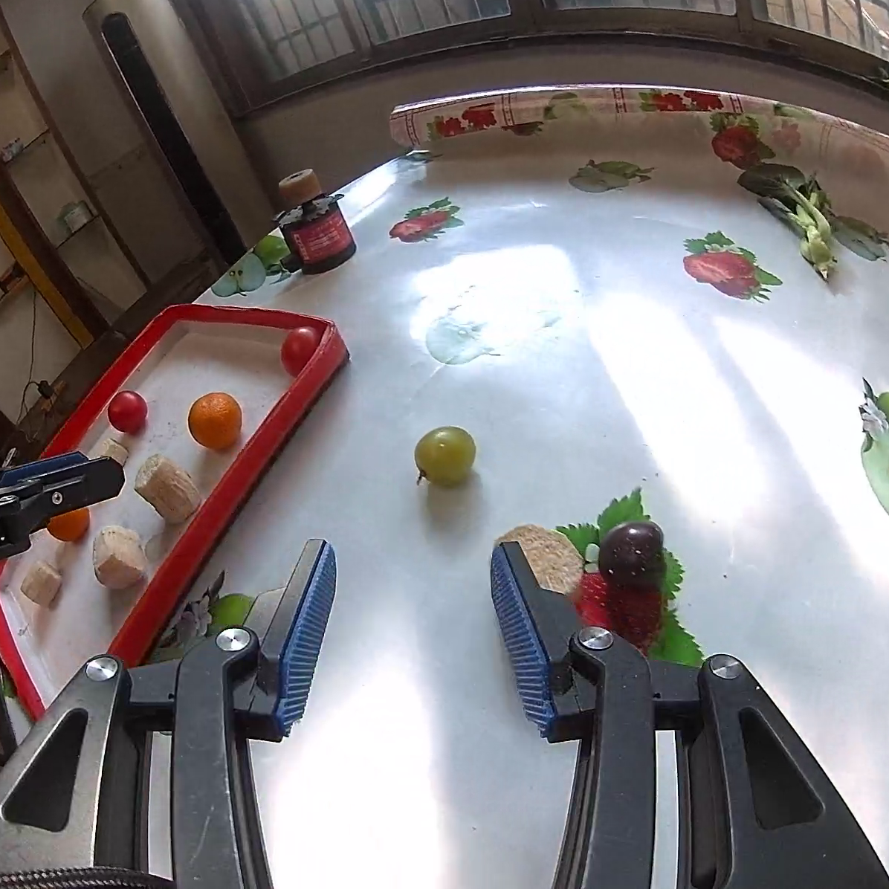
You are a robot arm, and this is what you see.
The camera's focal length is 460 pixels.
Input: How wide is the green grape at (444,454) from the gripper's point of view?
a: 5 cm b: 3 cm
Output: b
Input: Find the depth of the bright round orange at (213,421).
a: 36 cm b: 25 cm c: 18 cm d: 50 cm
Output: b
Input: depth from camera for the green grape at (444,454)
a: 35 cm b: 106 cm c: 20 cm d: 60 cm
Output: c
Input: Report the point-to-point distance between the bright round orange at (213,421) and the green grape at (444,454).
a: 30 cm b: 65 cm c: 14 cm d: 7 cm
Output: c
